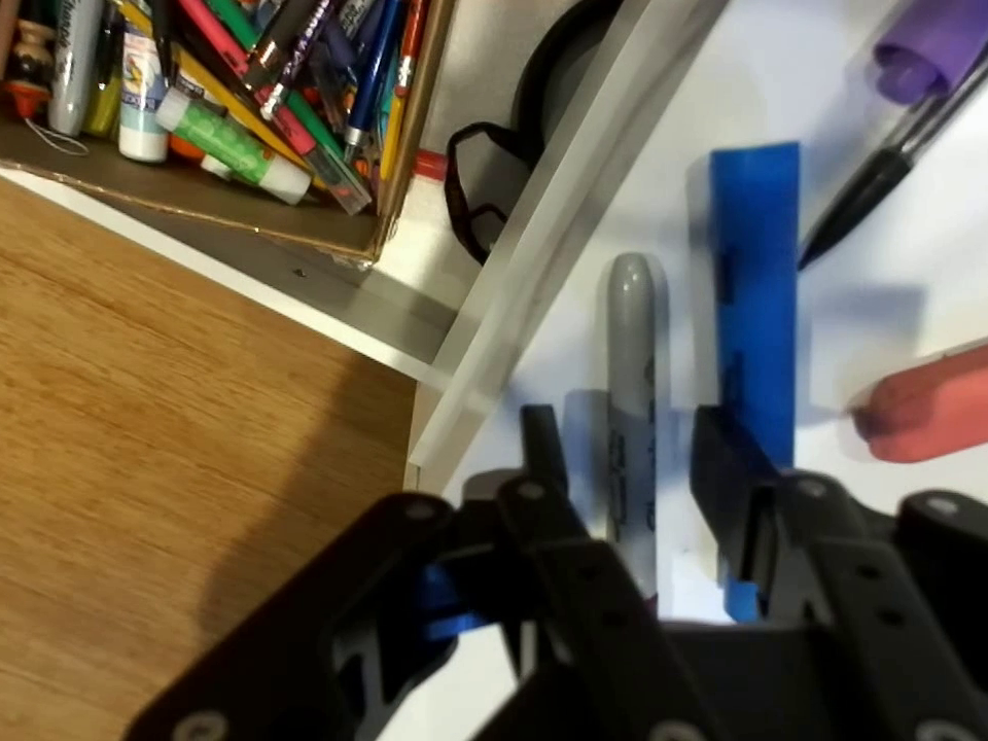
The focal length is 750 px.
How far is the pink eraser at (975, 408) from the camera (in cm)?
18.4
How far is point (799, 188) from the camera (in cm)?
15.5
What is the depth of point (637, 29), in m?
0.318
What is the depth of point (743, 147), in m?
0.168
